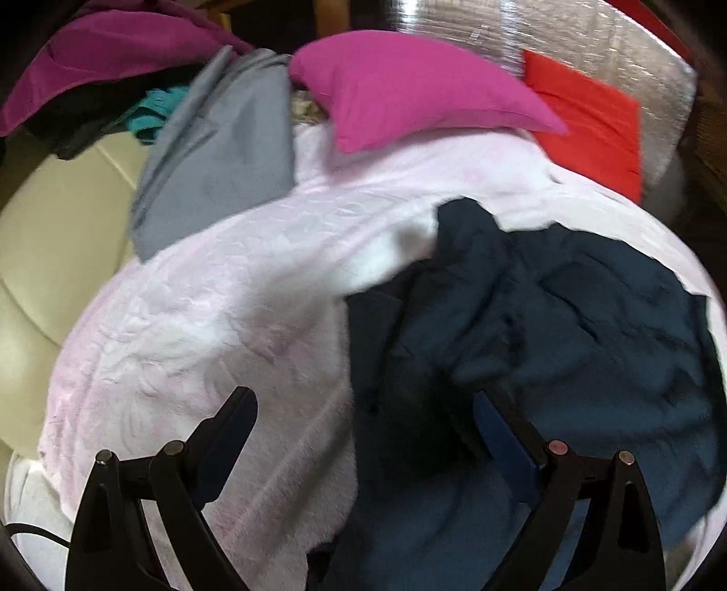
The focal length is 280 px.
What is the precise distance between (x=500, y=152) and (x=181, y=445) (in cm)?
53.3

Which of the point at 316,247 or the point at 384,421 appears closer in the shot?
the point at 384,421

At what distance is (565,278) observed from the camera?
7.20 inches

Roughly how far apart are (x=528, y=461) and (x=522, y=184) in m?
0.477

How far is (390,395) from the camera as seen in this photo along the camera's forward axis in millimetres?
141

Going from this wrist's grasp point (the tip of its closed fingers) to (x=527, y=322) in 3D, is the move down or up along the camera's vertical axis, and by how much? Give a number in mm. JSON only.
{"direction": "up", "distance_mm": 27}

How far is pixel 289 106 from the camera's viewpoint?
1.182ft

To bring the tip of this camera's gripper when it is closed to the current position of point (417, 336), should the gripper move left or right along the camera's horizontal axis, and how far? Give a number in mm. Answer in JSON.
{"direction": "right", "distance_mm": 31}

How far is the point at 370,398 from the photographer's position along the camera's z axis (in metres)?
0.148

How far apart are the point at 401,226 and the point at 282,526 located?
309 mm

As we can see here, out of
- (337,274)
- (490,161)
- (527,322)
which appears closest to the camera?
(527,322)

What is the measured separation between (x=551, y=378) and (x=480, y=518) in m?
0.094

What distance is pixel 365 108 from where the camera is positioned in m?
0.279

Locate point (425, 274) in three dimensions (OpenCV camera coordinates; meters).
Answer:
(0.043, -0.025, 0.190)

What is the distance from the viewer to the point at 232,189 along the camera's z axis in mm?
344

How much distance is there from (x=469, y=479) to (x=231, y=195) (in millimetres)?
419

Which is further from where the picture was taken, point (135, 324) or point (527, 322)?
point (135, 324)

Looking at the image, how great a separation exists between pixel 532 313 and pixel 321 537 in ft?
0.700

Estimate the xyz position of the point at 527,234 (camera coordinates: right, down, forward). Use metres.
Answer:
(0.142, -0.067, 0.206)

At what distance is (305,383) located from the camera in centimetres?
20.4

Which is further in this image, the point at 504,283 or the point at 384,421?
the point at 504,283

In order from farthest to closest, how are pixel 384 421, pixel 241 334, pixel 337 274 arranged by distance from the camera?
pixel 337 274 > pixel 241 334 > pixel 384 421

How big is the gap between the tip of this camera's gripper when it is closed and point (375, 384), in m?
0.021

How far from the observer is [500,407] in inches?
3.58

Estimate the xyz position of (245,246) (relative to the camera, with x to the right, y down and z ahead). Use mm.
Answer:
(-140, -77, 303)

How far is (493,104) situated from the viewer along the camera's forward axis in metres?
0.300

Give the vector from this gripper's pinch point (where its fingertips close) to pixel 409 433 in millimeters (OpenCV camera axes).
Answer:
(23, 27, 1)
